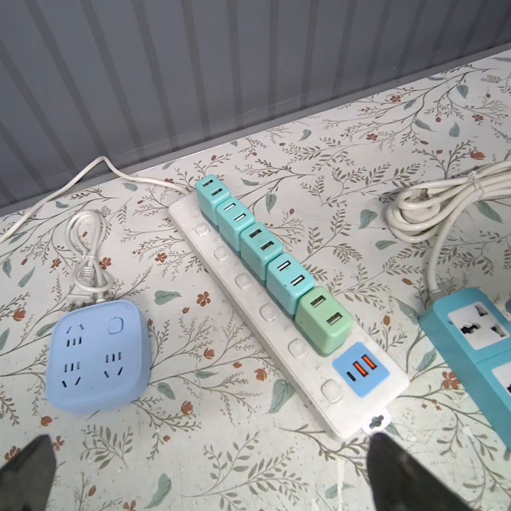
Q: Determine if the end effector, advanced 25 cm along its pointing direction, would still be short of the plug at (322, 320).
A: Nope.
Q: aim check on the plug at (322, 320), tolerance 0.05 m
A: Nope.
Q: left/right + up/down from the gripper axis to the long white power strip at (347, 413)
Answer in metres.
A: Right 0.11 m / down 0.12 m.
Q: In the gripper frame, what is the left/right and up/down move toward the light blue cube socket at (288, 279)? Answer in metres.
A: Right 0.07 m / down 0.04 m.
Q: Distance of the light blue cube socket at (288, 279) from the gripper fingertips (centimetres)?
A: ~20 cm.
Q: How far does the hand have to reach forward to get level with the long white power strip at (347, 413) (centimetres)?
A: ~12 cm.
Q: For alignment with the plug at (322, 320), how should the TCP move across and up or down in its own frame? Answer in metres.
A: Right 0.09 m / down 0.05 m.
